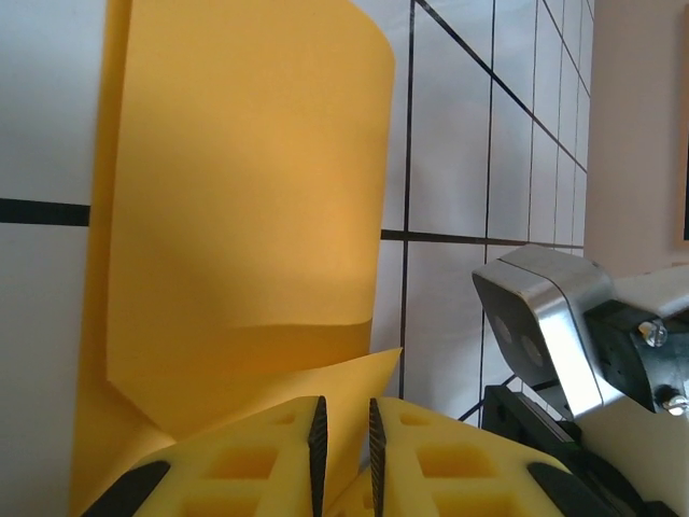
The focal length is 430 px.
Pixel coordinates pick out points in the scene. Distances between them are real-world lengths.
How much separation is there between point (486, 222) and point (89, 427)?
0.747 feet

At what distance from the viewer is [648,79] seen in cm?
58.2

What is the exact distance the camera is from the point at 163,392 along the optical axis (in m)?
0.09

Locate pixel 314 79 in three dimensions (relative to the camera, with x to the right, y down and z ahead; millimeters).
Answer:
(-8, -55, 128)

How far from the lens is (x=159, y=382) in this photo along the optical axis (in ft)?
0.30

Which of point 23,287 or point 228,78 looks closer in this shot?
point 23,287

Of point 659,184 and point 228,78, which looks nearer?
point 228,78

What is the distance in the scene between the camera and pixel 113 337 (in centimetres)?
8.5

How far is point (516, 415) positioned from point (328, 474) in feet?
0.24

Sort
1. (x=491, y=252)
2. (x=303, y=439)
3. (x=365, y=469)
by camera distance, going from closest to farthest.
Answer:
(x=303, y=439)
(x=365, y=469)
(x=491, y=252)

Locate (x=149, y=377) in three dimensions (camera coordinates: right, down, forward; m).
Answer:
(-0.042, 0.025, 0.091)

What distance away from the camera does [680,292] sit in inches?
4.10

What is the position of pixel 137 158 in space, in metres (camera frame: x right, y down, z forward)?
(-0.042, -0.021, 0.087)

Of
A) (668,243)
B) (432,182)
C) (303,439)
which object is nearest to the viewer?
(303,439)

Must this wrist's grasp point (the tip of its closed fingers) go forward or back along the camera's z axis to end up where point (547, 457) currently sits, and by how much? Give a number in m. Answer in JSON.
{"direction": "back", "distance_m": 0.028}

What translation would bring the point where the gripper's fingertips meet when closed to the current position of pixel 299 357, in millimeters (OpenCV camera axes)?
(-14, -5, 35)

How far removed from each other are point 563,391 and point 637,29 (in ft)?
2.27

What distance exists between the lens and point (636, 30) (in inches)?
23.27

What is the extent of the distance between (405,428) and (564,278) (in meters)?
0.07

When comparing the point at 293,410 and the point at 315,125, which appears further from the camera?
the point at 315,125

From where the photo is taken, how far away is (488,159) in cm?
25.5

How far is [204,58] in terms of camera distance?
9.8cm

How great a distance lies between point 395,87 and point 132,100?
10.8 centimetres

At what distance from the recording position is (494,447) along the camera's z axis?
0.07m

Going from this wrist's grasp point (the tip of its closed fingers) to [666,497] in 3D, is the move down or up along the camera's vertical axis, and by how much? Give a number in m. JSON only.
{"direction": "down", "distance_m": 0.032}

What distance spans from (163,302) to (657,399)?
120mm

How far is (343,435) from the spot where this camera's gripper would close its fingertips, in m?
0.06
